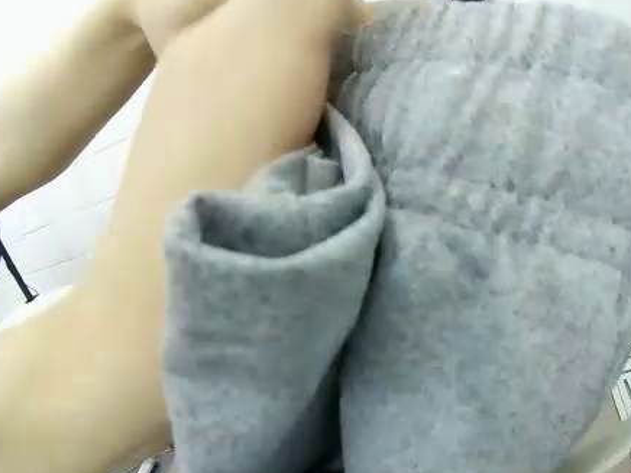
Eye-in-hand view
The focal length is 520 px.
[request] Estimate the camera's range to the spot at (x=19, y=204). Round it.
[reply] 212 cm.
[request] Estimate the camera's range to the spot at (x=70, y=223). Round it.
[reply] 210 cm.
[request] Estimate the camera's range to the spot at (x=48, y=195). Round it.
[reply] 206 cm.
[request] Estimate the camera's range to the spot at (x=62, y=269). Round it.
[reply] 222 cm.
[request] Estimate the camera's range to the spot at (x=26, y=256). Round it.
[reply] 223 cm.
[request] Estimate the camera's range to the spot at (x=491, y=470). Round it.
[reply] 6 cm.
